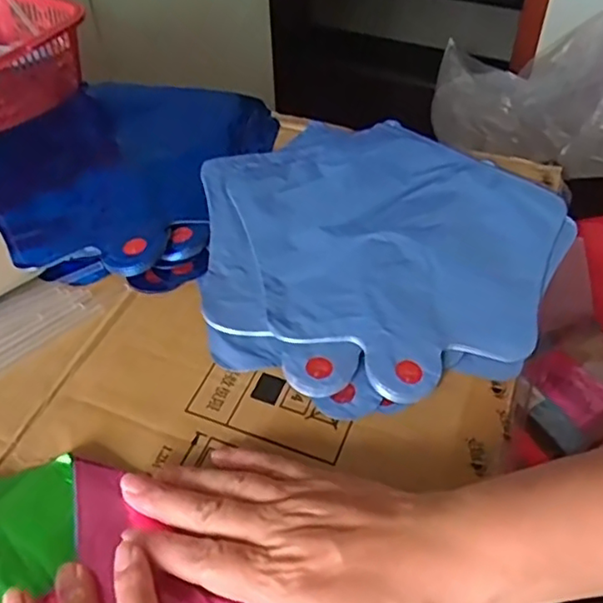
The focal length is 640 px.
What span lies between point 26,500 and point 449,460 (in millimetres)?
221

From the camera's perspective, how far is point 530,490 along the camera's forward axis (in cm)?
27.7

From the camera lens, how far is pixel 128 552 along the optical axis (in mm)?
285

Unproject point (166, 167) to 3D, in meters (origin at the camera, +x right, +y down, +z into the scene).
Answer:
(-0.110, -0.109, 0.522)

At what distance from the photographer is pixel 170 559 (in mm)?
283

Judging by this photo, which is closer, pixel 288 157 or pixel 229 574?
pixel 229 574

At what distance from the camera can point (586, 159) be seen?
174.9cm

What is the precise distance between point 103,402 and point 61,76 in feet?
1.205

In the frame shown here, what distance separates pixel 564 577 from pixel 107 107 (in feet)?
1.807

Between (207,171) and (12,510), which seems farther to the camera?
(207,171)

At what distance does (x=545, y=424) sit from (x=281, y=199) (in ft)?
1.260

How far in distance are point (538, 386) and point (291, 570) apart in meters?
0.495

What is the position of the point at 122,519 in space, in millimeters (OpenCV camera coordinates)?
(-89, 108, 316)

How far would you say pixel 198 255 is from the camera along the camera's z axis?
44.2 cm

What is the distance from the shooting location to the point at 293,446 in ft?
1.141

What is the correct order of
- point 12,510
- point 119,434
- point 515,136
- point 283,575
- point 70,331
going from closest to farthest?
point 283,575, point 12,510, point 119,434, point 70,331, point 515,136

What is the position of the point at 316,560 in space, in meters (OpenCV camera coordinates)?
(0.006, 0.108, 0.265)

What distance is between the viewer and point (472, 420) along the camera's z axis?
0.358 metres

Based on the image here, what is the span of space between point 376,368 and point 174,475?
125mm

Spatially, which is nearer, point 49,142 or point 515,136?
point 49,142

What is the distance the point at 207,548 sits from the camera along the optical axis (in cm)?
27.8

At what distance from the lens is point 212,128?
566 mm

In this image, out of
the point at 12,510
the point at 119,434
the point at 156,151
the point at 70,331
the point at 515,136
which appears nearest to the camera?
the point at 12,510
